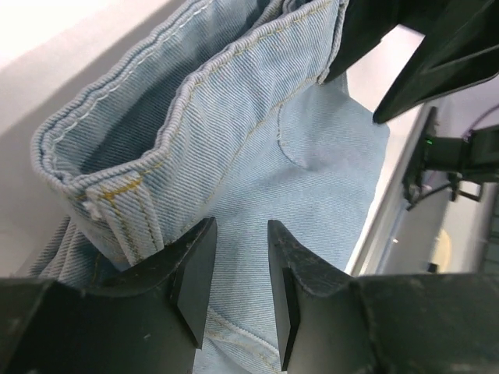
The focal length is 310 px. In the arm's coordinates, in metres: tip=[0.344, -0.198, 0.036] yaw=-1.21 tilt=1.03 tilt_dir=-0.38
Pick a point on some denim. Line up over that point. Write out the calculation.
Denim: pixel (313, 179)
Where the gripper would land: (210, 216)
Gap right in the picture ≈ 0.083 m
Gap up in the picture ≈ 0.010 m
Picture right, in the arm's axes = (cos(yaw), sin(yaw)) = (cos(-1.21), sin(-1.21)) = (0.353, -0.936)
Picture up, in the arm's axes = (-sin(yaw), cos(yaw)) = (0.936, 0.353)
Move = gap right × picture right + gap up × picture up = 0.083 × (0.353, -0.936) + 0.010 × (0.936, 0.353) = (0.039, -0.074) m
Goal = tip + move = (0.344, -0.198) + (0.039, -0.074) = (0.383, -0.272) m
Distance to move = √(0.039² + (-0.074)²) = 0.084 m
Lined up before the move (within 0.02 m)? 0.084 ≥ 0.02, so no
